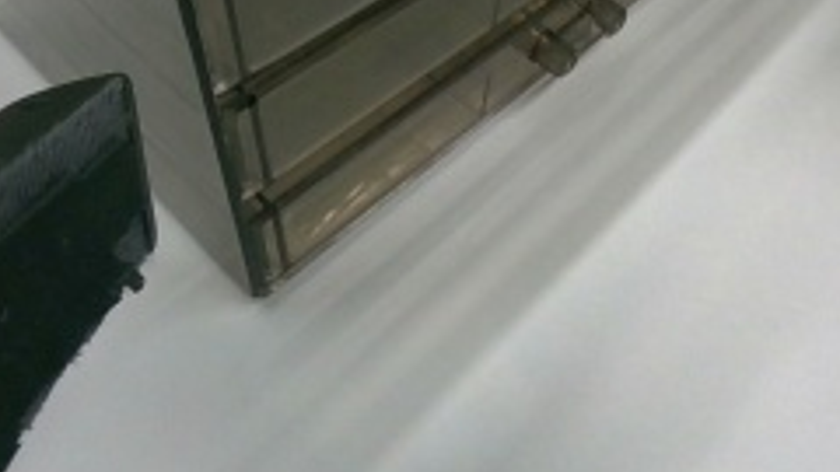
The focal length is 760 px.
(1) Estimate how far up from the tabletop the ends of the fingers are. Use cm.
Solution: 9.5 cm.
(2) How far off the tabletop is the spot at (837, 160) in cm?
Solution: 0.0 cm.
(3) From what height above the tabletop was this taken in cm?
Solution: 17.5 cm.
